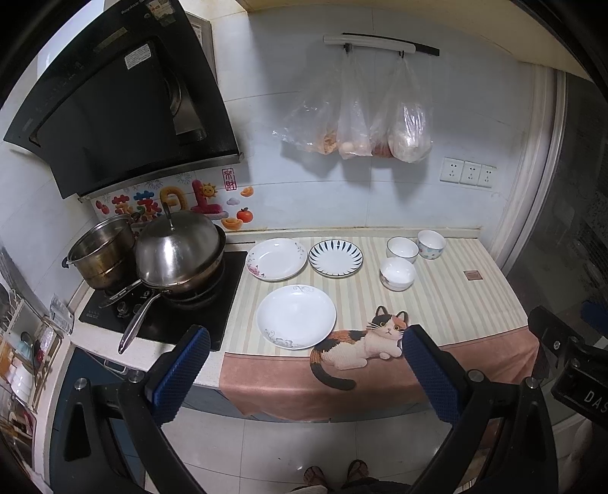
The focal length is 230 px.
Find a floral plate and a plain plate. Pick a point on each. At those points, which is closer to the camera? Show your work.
Floral plate: at (276, 258), depth ≈ 78.8 cm
Plain plate: at (295, 315), depth ≈ 60.3 cm
Compare the depths: 60.3 < 78.8
Closer: plain plate
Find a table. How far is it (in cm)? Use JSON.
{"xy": [448, 304], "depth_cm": 59.8}
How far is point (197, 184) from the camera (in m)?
0.725
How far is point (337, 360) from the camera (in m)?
0.510
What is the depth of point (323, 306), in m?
0.619
